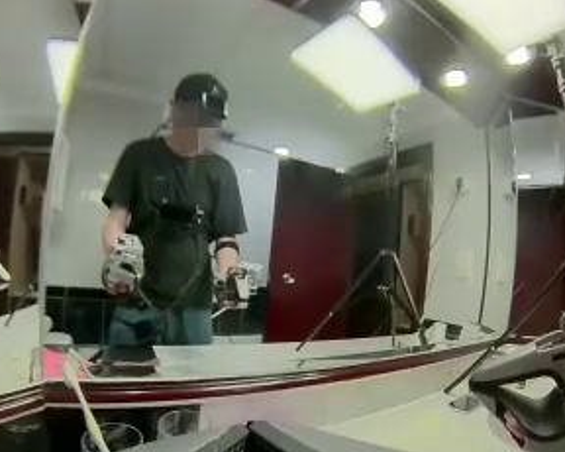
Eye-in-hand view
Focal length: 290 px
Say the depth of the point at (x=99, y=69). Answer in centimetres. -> 148.7 centimetres
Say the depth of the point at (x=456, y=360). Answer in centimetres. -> 78.1 centimetres
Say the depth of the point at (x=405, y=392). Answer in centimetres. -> 65.3 centimetres
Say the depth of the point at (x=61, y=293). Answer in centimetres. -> 140.1 centimetres
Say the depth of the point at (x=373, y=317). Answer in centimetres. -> 231.6 centimetres
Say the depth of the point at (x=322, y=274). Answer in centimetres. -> 221.2 centimetres
